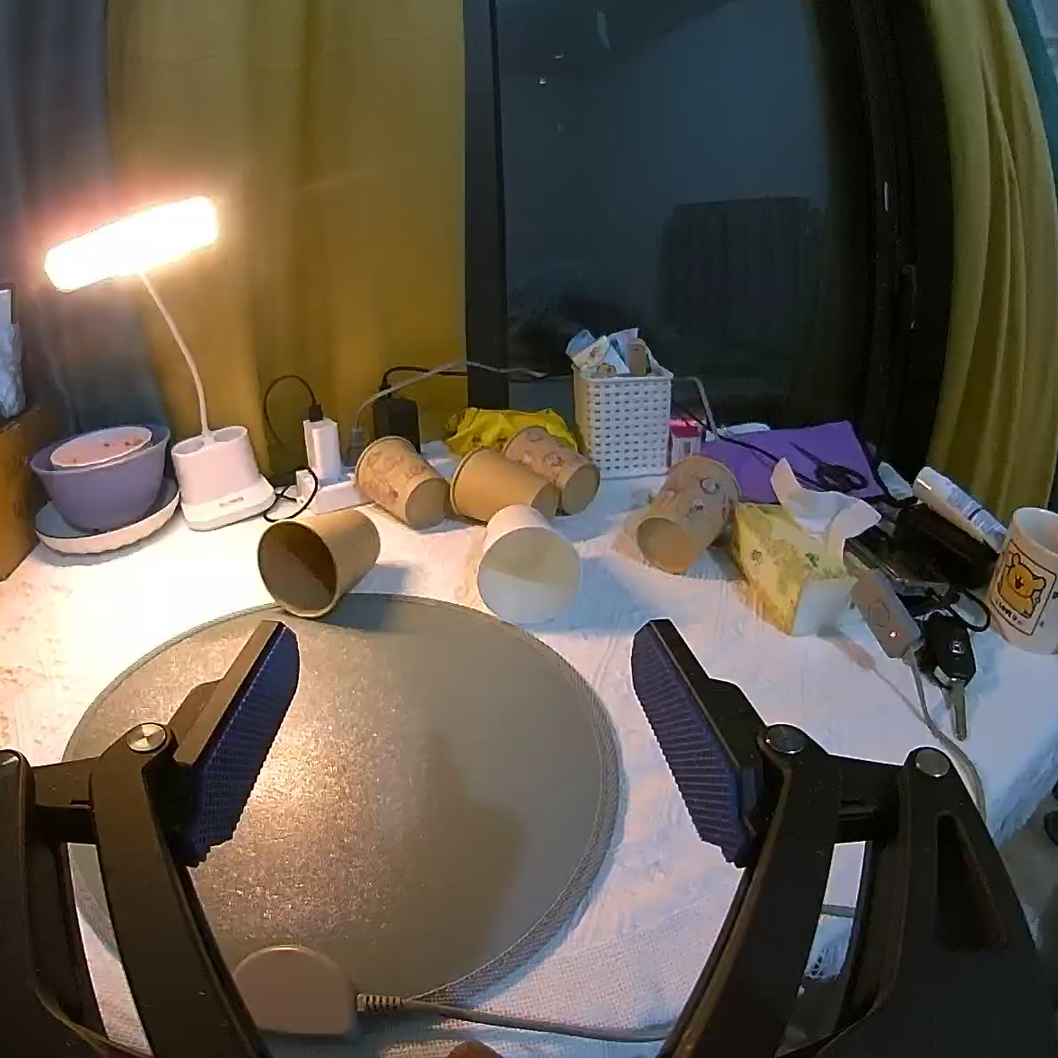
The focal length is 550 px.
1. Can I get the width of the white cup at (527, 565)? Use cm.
~8 cm
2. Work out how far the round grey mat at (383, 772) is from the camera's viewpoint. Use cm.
~26 cm
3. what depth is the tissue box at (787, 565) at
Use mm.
~337 mm
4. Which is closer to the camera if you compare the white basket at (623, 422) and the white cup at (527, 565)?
the white cup
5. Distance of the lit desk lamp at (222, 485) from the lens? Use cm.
~55 cm
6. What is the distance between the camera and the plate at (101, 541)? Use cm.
~45 cm
